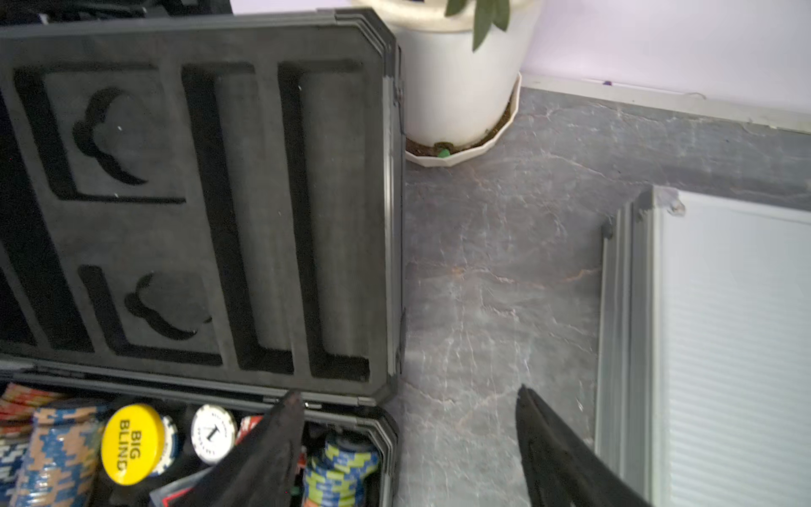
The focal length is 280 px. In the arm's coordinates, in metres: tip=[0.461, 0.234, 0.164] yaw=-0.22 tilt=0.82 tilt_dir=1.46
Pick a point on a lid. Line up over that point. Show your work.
Lid: at (201, 180)
Going straight down, the gripper lands at: (427, 381)
Offset right in the image: about -0.121 m
Offset up in the image: about 0.102 m
Image right, in the arm's axes = (cos(yaw), sin(yaw)) = (cos(-0.22), sin(-0.22)) = (0.976, -0.218)
Image up, in the arm's axes = (-sin(yaw), cos(yaw)) = (0.218, 0.976)
Move = offset right * image right + offset up * image up = -0.121 * (0.976, -0.218) + 0.102 * (0.218, 0.976) = (-0.096, 0.126) m
New position = tip + move = (0.461, 0.234) + (-0.096, 0.126) = (0.365, 0.360) m
Length of the move = sqrt((-0.096)^2 + 0.126^2) = 0.158 m
Lined up before moving (within 0.02 m)? 0.158 >= 0.02, so no
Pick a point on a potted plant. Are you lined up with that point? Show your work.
Potted plant: at (443, 71)
Going straight down, the gripper lands at: (427, 381)
Offset right in the image: about 0.019 m
Offset up in the image: about 0.190 m
Image right, in the arm's axes = (cos(yaw), sin(yaw)) = (cos(-0.22), sin(-0.22)) = (0.976, -0.218)
Image up, in the arm's axes = (-sin(yaw), cos(yaw)) = (0.218, 0.976)
Move = offset right * image right + offset up * image up = 0.019 * (0.976, -0.218) + 0.190 * (0.218, 0.976) = (0.060, 0.181) m
New position = tip + move = (0.461, 0.234) + (0.060, 0.181) = (0.521, 0.415) m
Length of the move = sqrt(0.060^2 + 0.181^2) = 0.191 m
Lined up (within 0.02 m)? 0.191 >= 0.02, so no
